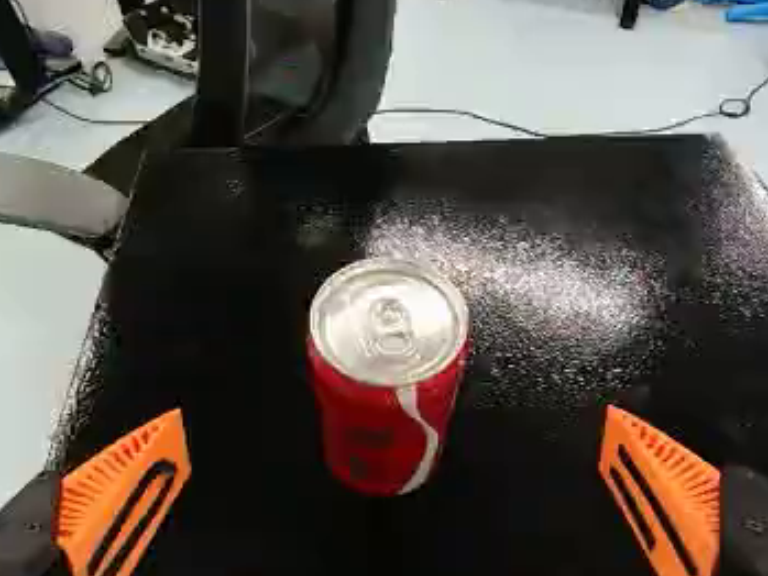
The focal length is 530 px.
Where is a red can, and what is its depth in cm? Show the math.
Location: (390, 324)
Edges: (313, 377), (461, 377)
Apparent size = 461 - 313 = 148 px
True size ~ 5.2 cm
Distance = focal length * true size / apparent size = 530 * 5.2 / 148 = 18.6 cm
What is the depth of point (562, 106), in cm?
197.2
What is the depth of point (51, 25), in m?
2.172
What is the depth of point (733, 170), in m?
0.406
